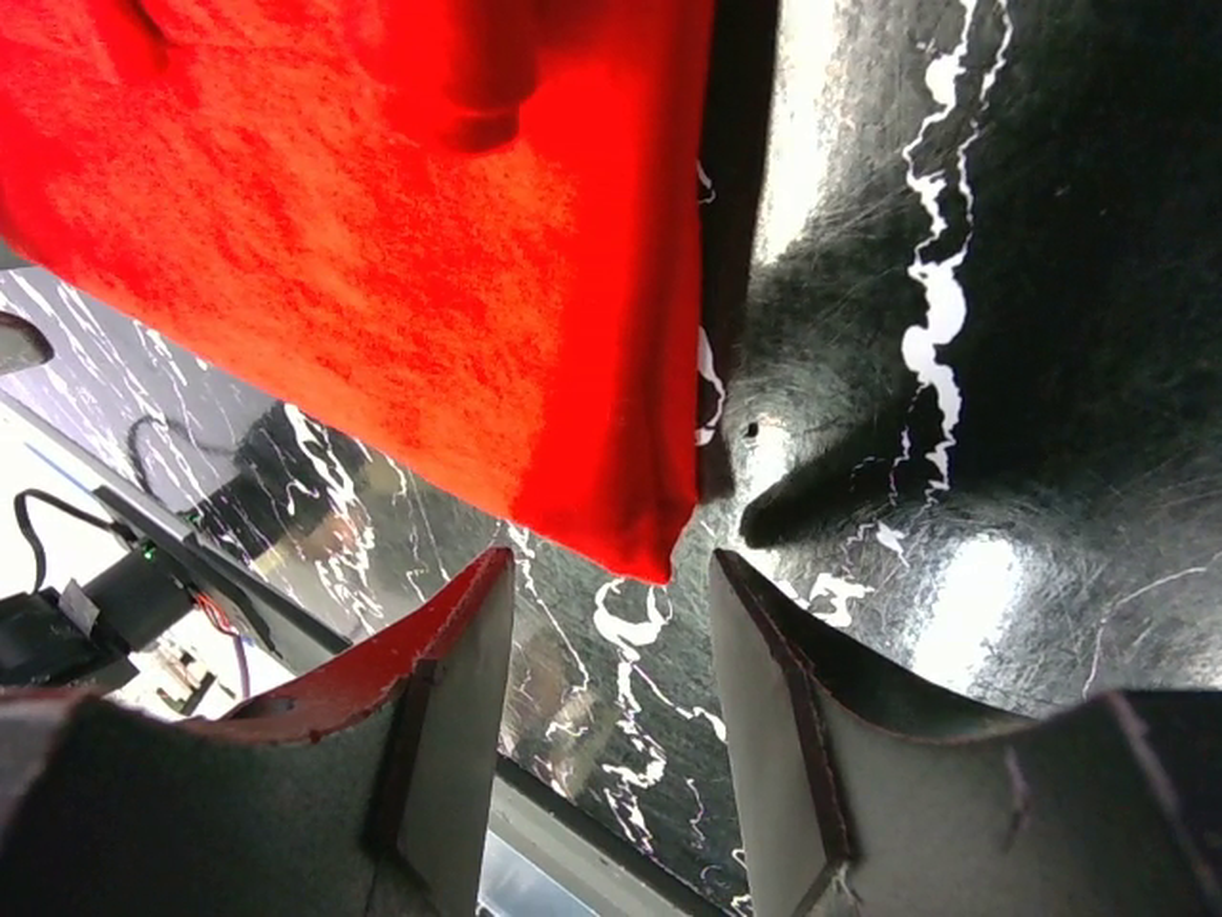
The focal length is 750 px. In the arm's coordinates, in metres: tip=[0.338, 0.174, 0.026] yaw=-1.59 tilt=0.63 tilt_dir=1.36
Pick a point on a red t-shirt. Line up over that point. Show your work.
Red t-shirt: pixel (382, 249)
Where the gripper would land: (609, 564)
Offset right in the picture ≈ -0.049 m
Offset up in the picture ≈ 0.053 m
Picture right, in the arm's axes = (cos(yaw), sin(yaw)) = (cos(-1.59), sin(-1.59)) = (-0.019, -1.000)
Picture up, in the arm's axes = (-sin(yaw), cos(yaw)) = (1.000, -0.019)
Move = offset right · picture right + offset up · picture up = -0.049 · (-0.019, -1.000) + 0.053 · (1.000, -0.019) = (0.054, 0.048) m
Target = tip + move = (0.338, 0.174) + (0.054, 0.048) = (0.392, 0.222) m
Distance to move = √(0.054² + 0.048²) = 0.072 m
Lined up before moving (within 0.02 m)? 0.072 ≥ 0.02, so no
